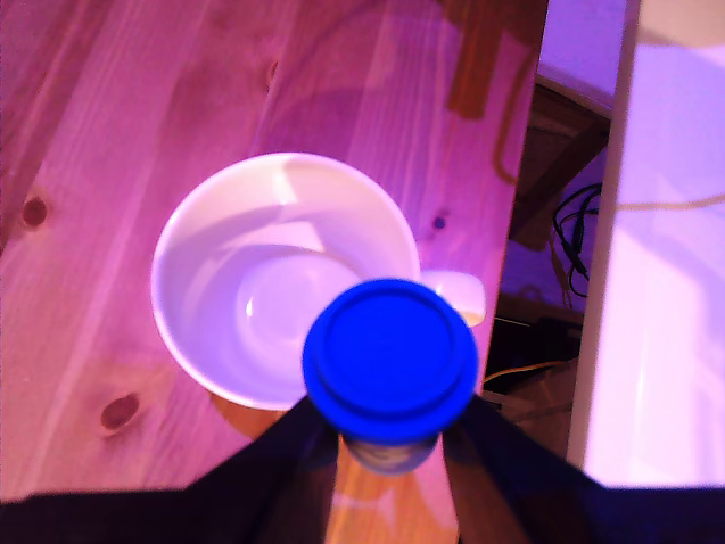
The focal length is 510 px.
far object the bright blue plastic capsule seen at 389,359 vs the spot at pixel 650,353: the spot at pixel 650,353
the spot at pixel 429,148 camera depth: 26.5 centimetres
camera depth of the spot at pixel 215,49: 27.4 centimetres
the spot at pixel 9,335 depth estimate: 23.1 centimetres
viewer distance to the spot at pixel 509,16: 28.8 centimetres
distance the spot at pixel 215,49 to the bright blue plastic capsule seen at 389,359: 24.6 centimetres
